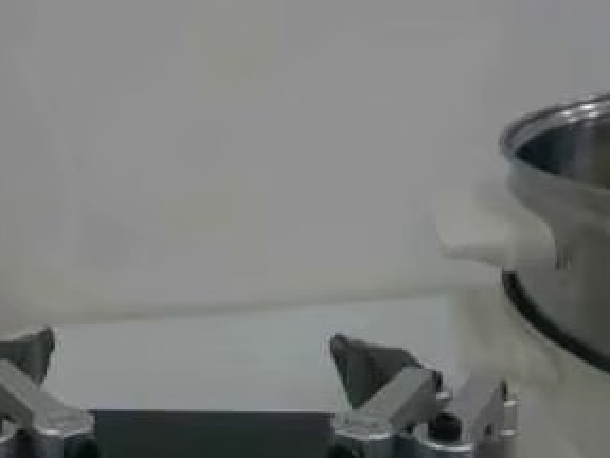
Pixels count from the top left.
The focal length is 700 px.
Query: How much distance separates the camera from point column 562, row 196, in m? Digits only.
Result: 0.306
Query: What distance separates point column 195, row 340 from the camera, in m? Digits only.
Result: 0.663
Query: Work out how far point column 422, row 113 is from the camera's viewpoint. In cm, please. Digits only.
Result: 67.6
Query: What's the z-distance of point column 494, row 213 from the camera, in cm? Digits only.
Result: 34.4
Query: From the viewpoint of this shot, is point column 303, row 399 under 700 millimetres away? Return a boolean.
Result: true
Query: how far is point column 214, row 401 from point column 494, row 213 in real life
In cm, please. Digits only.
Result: 31.1
